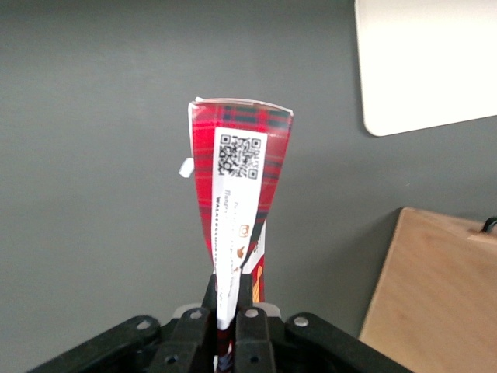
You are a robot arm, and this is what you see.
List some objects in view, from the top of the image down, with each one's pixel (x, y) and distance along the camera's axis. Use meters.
1. wooden board: [424, 64], 0.557 m
2. wooden board: [432, 308], 0.480 m

